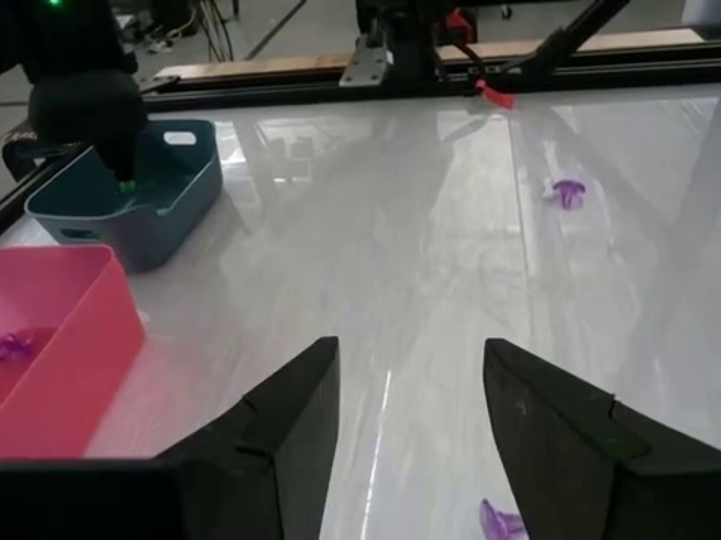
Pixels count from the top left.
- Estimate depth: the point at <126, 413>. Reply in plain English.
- 11.1 in, roughly.
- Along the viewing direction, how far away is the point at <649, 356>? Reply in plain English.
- The point at <649, 356> sits about 10.4 in away.
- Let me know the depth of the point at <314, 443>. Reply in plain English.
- I'd estimate 3.0 in.
